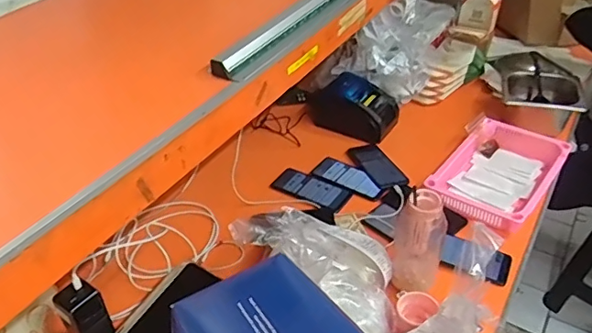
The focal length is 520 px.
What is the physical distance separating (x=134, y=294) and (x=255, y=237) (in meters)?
0.246

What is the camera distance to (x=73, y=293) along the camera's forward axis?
754mm

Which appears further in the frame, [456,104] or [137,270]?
[456,104]

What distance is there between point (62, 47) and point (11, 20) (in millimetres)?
91

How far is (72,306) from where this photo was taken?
750 mm

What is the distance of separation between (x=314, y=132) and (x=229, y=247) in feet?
1.470

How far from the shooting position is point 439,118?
4.386ft

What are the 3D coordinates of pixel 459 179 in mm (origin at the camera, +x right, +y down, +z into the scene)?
(349, 29, 1136)

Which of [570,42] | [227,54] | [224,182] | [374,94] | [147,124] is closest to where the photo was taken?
[227,54]

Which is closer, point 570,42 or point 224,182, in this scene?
point 224,182

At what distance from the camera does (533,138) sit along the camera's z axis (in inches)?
47.48

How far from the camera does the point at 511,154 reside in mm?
1198

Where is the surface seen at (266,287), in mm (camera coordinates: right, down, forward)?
(-24, 99, 420)

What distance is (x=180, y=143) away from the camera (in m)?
0.604

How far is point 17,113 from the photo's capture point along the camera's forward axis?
37.92 inches

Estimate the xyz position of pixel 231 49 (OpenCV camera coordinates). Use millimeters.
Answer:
(-100, -179, 818)

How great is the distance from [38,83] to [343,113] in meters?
0.667

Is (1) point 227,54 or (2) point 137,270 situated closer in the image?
(1) point 227,54

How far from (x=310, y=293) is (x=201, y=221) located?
67.3 centimetres

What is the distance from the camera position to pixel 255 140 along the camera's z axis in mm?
1233

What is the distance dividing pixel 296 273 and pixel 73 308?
46.9 cm

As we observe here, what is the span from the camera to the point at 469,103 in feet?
4.667

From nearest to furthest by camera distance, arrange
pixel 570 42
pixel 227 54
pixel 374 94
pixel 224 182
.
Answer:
pixel 227 54, pixel 224 182, pixel 374 94, pixel 570 42
